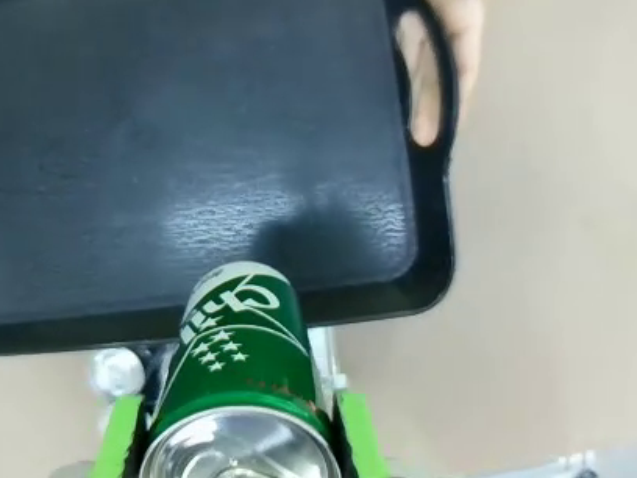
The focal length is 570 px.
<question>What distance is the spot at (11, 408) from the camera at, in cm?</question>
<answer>Around 59.5 centimeters.</answer>
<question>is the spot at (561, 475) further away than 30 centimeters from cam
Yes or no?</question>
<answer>yes</answer>
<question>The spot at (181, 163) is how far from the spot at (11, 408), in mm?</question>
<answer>Close to 443 millimeters.</answer>
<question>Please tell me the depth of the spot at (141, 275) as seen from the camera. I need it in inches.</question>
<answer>Estimated at 14.8 inches.</answer>
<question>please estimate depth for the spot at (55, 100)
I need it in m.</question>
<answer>I'd estimate 0.363 meters.</answer>
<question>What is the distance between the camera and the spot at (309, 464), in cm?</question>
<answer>11.7 centimeters, roughly.</answer>
